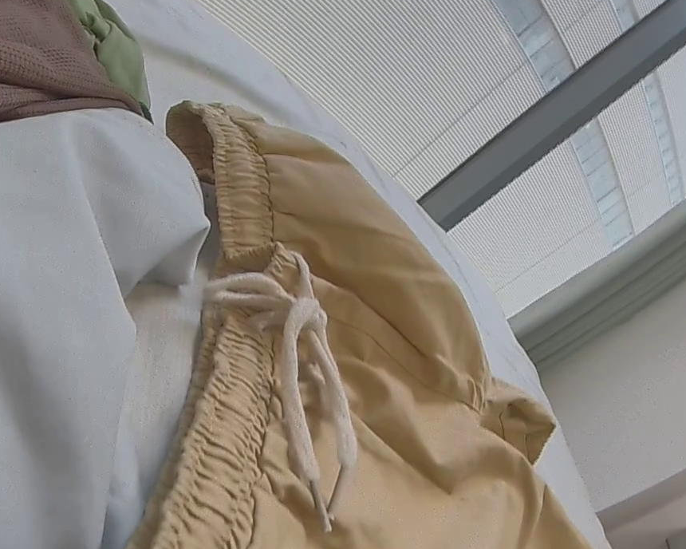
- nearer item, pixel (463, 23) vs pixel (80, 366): Pixel (80, 366).
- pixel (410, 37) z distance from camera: 123 centimeters.
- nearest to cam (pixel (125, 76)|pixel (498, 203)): Pixel (125, 76).
